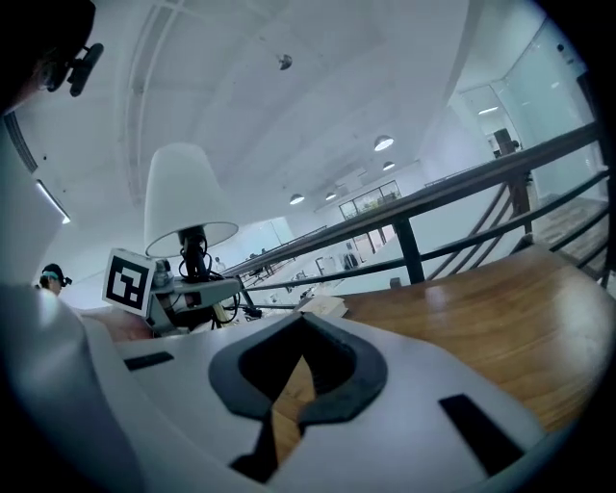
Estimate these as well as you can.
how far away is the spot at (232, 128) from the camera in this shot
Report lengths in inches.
Roughly 87.8 inches.
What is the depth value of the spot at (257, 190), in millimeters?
Looks like 4597 millimeters.
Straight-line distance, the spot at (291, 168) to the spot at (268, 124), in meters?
Approximately 1.795 meters.
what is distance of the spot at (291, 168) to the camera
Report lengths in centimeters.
Around 428.5 centimeters.
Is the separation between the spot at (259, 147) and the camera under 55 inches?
No.
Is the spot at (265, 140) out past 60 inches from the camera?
Yes.
